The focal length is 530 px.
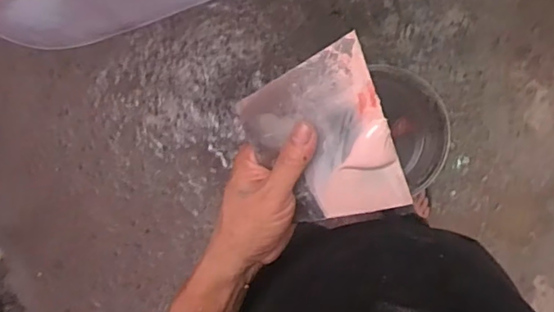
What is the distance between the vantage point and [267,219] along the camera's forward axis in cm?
37.7

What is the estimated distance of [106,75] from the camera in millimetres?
1371

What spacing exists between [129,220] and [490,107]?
99.4 cm

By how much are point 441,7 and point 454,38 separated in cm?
8.7

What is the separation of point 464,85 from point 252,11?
1.916ft

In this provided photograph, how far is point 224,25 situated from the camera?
1.39 m

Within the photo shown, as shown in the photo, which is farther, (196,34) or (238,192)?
(196,34)

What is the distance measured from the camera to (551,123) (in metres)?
1.36

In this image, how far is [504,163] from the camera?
53.99 inches

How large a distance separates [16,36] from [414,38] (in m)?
1.21

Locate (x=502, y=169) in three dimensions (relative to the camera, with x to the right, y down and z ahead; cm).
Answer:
(58.7, 3.4, 137.3)

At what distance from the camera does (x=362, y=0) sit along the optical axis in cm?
136.7

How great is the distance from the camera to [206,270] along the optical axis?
1.329ft

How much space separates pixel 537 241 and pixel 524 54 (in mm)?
488

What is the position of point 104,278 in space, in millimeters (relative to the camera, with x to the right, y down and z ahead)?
(-469, 332, 1425)

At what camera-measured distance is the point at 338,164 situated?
0.40 meters

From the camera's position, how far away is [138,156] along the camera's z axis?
1394 millimetres

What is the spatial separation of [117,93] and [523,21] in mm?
1068

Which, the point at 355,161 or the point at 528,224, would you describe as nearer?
the point at 355,161

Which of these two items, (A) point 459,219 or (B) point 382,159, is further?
(A) point 459,219

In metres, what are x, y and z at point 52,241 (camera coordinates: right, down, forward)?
(-0.595, 0.226, 1.390)
